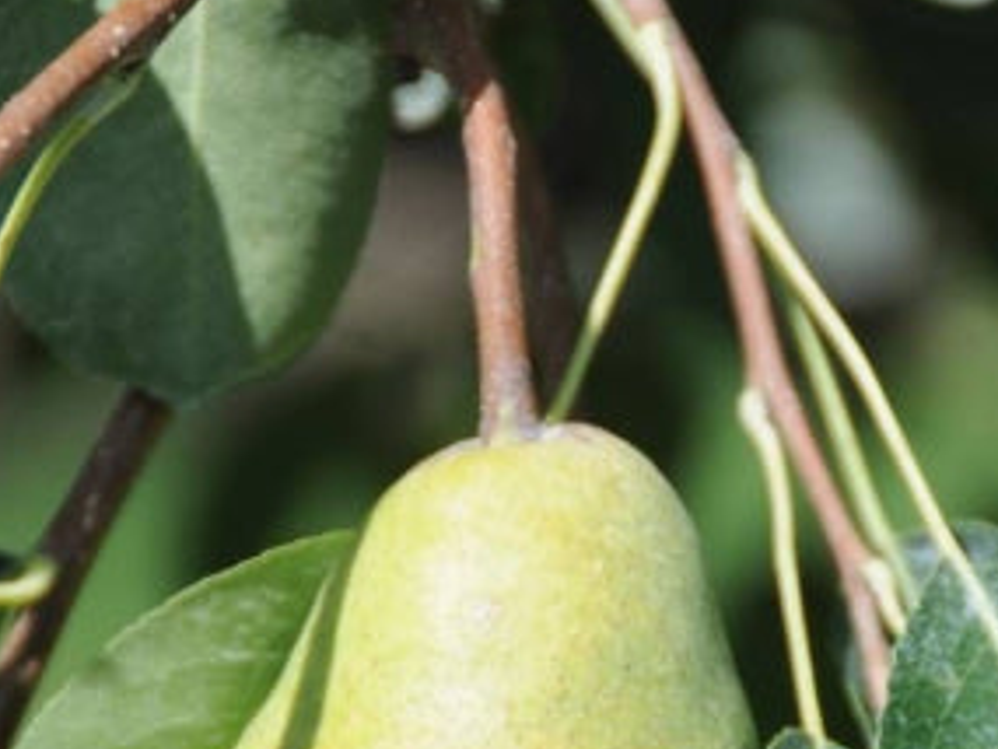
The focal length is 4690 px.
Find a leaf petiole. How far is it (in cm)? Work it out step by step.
Position in the image: (646, 183)
Opposite edges: (562, 418), (656, 22)
Span in the image = √((656 - 562)² + (418 - 22)²) = 407 px
Real span ≈ 4.5 cm
Distance = focal length · real span / span in the image = 4690 · 4.5 / 407 = 51.9 cm
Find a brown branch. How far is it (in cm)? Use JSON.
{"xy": [733, 243], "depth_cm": 50.1}
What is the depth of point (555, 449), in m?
0.51
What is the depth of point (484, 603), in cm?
49.9
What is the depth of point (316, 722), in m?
0.50
